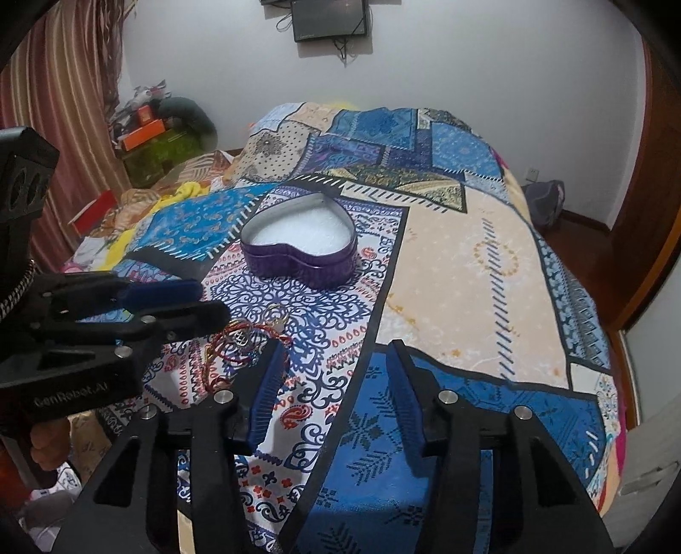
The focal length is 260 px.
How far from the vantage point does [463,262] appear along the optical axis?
23.3 centimetres

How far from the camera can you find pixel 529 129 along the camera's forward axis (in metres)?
1.005

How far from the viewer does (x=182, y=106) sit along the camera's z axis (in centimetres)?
120.6

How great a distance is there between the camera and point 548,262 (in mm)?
223

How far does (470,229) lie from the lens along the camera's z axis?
27.1 centimetres

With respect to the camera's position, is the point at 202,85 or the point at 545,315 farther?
the point at 202,85

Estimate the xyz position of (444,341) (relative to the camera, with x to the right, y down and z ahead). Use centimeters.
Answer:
(7.9, 4.1, 16.8)

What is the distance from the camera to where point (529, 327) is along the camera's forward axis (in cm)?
17.2

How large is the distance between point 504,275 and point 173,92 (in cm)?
221.1

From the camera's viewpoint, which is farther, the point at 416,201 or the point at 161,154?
the point at 161,154

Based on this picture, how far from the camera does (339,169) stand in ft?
1.130

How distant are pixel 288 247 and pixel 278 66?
1570 mm

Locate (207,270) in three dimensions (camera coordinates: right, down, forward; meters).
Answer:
(-0.125, -0.012, 0.246)

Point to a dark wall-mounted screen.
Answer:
[330,16]

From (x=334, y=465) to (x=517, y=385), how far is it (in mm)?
130

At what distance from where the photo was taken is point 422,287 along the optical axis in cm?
20.9

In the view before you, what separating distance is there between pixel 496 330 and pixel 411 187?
0.708 ft
